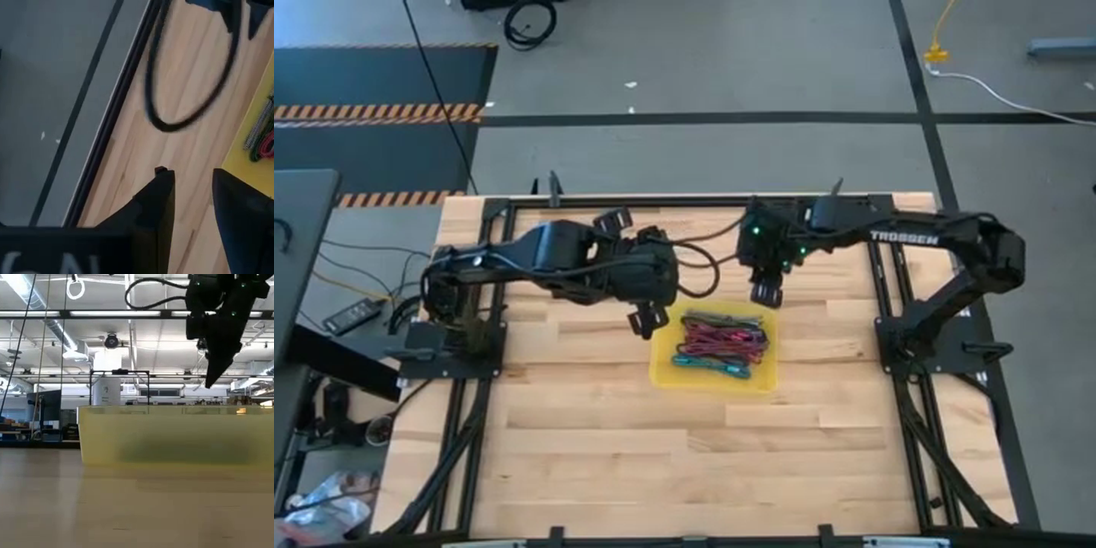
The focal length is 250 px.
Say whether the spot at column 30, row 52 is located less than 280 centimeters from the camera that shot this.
Yes
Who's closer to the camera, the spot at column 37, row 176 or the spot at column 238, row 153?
spot at column 238, row 153
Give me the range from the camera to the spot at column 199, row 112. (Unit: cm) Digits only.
46
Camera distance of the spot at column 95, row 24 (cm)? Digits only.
189
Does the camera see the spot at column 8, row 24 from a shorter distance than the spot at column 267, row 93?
No
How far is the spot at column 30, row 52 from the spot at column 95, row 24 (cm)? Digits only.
68
